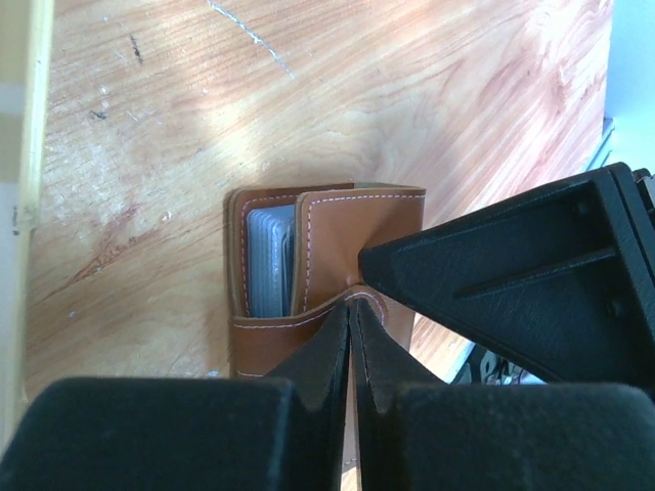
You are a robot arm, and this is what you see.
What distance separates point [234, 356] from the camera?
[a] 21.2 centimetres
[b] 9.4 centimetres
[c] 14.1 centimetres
c
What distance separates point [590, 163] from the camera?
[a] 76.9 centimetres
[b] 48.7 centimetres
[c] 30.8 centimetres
b
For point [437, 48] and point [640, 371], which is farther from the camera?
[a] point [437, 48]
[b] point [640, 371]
a
